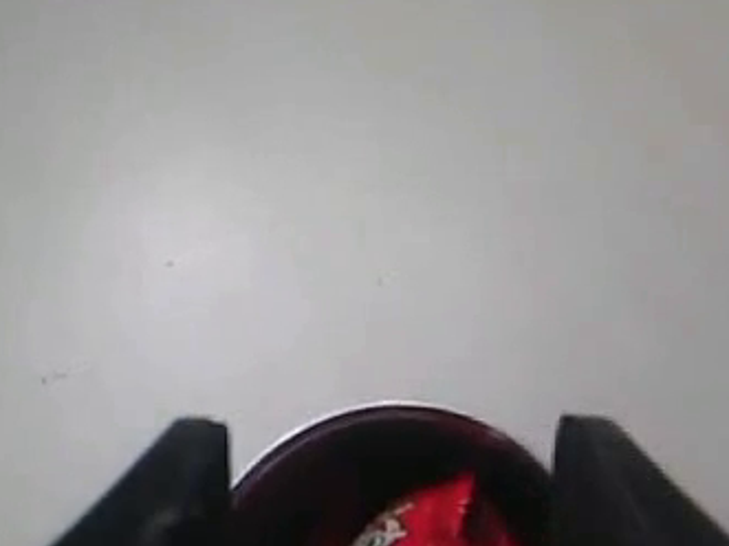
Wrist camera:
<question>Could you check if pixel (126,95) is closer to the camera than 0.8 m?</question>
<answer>Yes</answer>
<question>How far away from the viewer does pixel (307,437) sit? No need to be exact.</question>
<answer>0.18 m</answer>
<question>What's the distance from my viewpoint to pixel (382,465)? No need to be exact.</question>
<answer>0.19 m</answer>
